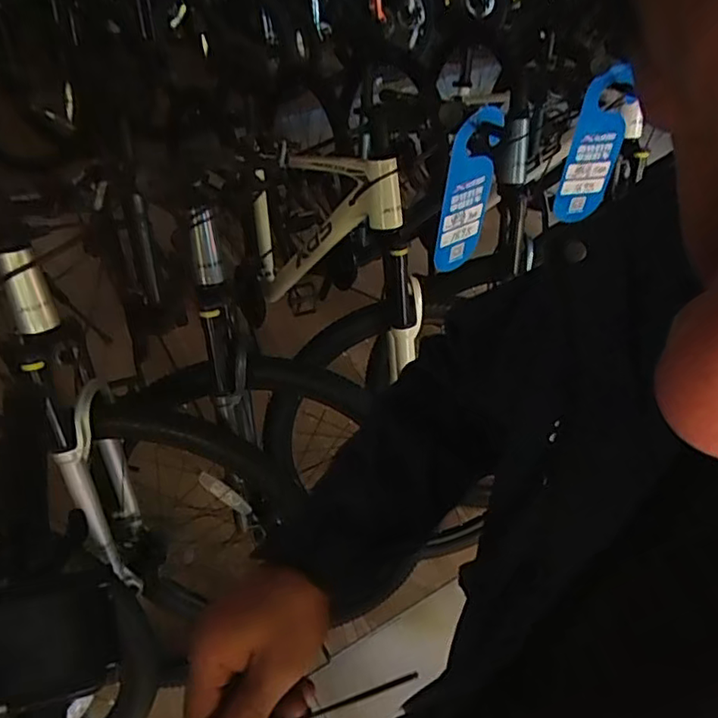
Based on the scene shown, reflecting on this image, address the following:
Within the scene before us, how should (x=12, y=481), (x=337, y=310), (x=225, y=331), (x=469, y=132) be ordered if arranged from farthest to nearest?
(x=337, y=310) → (x=225, y=331) → (x=12, y=481) → (x=469, y=132)

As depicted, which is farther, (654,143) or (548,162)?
(548,162)

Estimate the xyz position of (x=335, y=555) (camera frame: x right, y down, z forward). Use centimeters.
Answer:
(-1.6, 13.5, 40.4)

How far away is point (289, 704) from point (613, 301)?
322 mm

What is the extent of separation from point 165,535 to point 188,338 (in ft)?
2.051

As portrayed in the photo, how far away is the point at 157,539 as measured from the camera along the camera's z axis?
3.750ft

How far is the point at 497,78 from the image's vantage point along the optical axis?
2063mm

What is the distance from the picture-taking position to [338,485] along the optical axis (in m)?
0.431

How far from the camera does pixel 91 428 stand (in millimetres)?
936

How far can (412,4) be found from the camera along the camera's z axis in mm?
2504

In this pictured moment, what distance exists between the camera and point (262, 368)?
104.3 centimetres

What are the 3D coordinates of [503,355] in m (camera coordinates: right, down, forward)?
(0.100, -0.002, 0.409)

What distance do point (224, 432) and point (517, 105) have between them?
786 millimetres

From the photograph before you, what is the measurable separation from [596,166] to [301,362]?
0.608 metres

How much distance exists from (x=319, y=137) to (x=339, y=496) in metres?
1.439

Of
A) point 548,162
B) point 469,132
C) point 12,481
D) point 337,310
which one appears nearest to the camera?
point 469,132

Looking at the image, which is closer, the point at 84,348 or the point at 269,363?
the point at 84,348

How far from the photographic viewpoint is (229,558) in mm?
1148

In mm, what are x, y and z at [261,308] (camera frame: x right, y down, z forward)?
(-266, -138, 1605)

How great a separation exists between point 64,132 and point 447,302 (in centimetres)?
207.4

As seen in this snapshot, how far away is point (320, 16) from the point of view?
2.421 meters

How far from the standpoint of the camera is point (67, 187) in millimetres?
847

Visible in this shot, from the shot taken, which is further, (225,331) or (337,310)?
(337,310)
